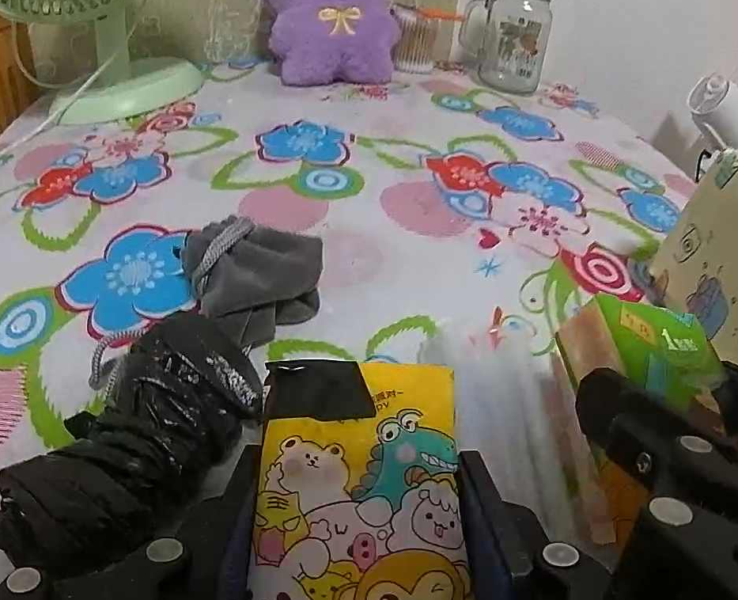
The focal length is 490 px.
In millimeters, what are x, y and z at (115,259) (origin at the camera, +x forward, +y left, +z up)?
(238, 136, 24)

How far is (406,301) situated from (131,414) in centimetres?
13.5

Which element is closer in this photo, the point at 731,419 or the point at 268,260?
the point at 731,419

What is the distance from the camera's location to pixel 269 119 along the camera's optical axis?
0.389 meters

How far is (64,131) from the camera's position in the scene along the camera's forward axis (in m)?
0.375

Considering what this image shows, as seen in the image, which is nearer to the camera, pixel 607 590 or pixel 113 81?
pixel 607 590

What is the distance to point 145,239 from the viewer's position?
0.254m

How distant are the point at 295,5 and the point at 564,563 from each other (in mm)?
519

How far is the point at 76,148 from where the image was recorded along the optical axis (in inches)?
13.64

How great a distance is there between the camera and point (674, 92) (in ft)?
2.316

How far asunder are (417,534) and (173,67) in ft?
1.707

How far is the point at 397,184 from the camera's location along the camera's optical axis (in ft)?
1.036

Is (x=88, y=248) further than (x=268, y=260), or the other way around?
(x=88, y=248)

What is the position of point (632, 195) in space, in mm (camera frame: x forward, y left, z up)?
(352, -215, 89)

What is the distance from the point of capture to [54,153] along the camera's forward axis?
33.9cm

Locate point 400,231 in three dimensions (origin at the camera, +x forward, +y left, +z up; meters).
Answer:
(0.274, -0.018, 0.039)

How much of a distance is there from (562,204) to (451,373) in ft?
0.818

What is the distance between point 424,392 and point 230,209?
0.205 meters

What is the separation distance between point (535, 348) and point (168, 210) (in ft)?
0.730

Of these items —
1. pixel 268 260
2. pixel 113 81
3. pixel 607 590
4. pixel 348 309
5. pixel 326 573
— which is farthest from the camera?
pixel 113 81

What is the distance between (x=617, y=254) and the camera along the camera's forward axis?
28.1 centimetres

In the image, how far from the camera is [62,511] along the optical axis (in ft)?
0.332

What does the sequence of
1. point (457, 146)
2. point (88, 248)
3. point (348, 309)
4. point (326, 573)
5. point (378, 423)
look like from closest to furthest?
point (326, 573)
point (378, 423)
point (348, 309)
point (88, 248)
point (457, 146)
